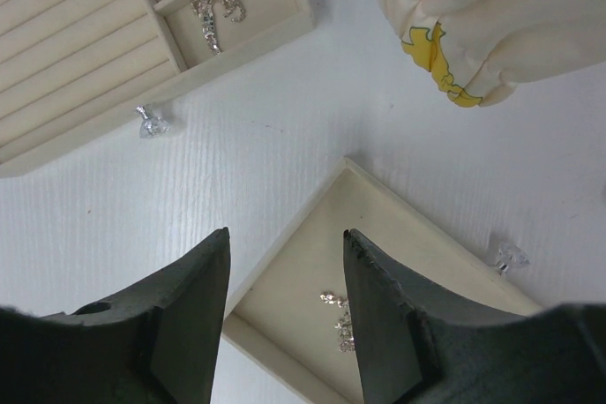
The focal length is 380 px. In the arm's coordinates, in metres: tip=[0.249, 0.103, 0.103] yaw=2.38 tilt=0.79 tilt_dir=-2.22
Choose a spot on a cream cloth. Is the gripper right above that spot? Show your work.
Cream cloth: at (497, 33)
Going straight down, the gripper lands at: (303, 204)
Gap right in the picture ~ 0.055 m
Gap up in the picture ~ 0.060 m
Picture right, in the arm's axes = (cos(yaw), sin(yaw)) = (cos(2.38), sin(2.38)) = (-0.724, 0.690)
Picture up, in the arm's axes = (-sin(yaw), cos(yaw)) = (-0.690, -0.724)
Move = gap right * picture right + gap up * picture up = 0.055 * (-0.724, 0.690) + 0.060 * (-0.690, -0.724) = (-0.081, -0.005) m
Target = tip + move = (0.249, 0.103) + (-0.081, -0.005) = (0.168, 0.098) m
Length of the move = sqrt((-0.081)**2 + (-0.005)**2) = 0.081 m
Lined up (within 0.02 m)? 0.081 >= 0.02, so no
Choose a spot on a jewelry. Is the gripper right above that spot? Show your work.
Jewelry: at (201, 2)
Going straight down, the gripper lands at: (303, 204)
Gap right in the picture ~ -0.061 m
Gap up in the picture ~ 0.122 m
Picture right, in the arm's axes = (cos(yaw), sin(yaw)) = (cos(2.38), sin(2.38)) = (-0.724, 0.690)
Picture up, in the arm's axes = (-sin(yaw), cos(yaw)) = (-0.690, -0.724)
Move = gap right * picture right + gap up * picture up = -0.061 * (-0.724, 0.690) + 0.122 * (-0.690, -0.724) = (-0.040, -0.130) m
Target = tip + move = (0.249, 0.103) + (-0.040, -0.130) = (0.209, -0.027) m
Length of the move = sqrt((-0.040)**2 + (-0.130)**2) = 0.136 m
Lined up (within 0.02 m)? 0.136 >= 0.02, so no
